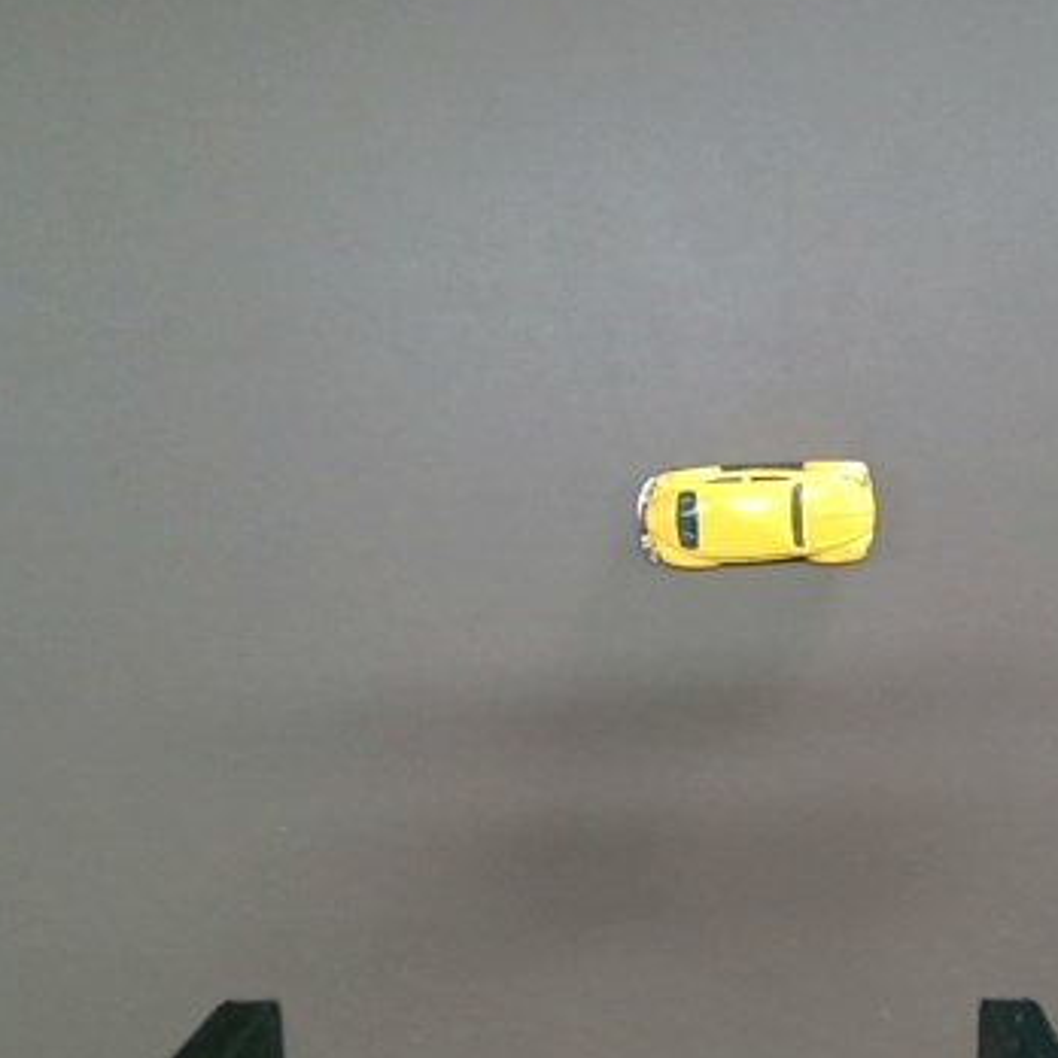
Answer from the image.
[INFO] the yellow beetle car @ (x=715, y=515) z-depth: 52.9 cm.
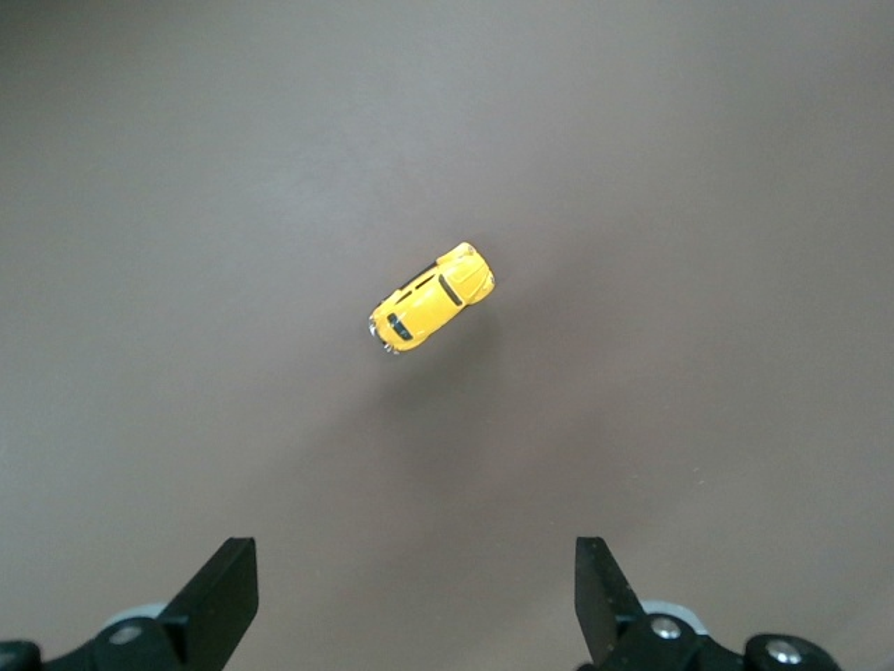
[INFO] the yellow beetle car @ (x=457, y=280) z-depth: 43.4 cm.
